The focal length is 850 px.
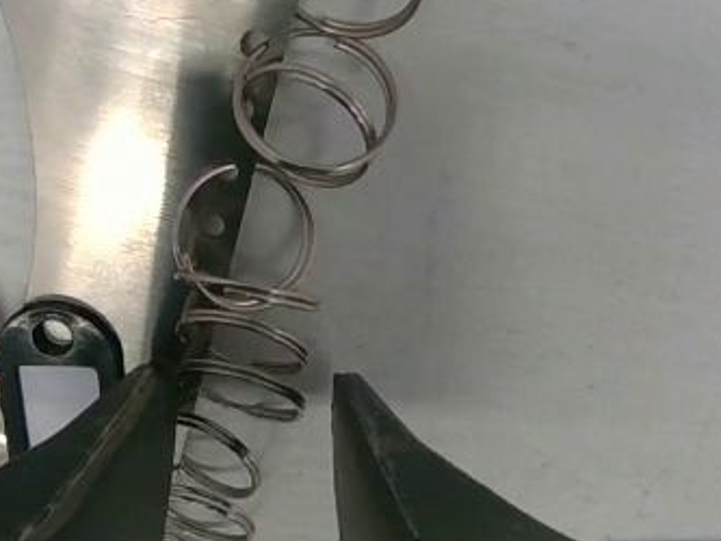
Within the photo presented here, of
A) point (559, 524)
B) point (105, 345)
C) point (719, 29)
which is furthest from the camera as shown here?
point (559, 524)

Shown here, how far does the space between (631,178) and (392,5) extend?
47 millimetres

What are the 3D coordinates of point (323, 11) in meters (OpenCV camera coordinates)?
(-0.006, -0.038, 0.127)

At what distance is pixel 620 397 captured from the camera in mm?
158

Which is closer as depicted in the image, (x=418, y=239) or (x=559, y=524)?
(x=418, y=239)

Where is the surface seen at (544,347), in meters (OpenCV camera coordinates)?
(0.032, 0.014, 0.153)

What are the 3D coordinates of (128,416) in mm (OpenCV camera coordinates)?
(-32, 20, 115)

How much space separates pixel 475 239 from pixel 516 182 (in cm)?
1.2

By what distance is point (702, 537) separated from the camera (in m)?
0.172

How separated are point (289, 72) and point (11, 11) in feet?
0.141

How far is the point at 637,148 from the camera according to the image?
0.447 feet

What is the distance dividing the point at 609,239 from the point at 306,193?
1.97 inches

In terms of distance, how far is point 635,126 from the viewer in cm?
13.5

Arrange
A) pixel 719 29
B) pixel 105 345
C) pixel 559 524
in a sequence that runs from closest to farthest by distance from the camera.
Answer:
pixel 719 29
pixel 105 345
pixel 559 524

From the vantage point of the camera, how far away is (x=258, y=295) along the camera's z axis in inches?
5.78

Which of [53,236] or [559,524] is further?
[559,524]

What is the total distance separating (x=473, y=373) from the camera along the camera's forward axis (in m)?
0.156

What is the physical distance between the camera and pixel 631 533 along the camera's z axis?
173mm

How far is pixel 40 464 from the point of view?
0.313 ft

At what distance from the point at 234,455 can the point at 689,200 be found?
93mm

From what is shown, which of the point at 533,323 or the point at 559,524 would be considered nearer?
the point at 533,323

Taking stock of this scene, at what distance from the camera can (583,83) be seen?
0.432 feet

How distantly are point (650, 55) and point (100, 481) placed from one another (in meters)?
0.098
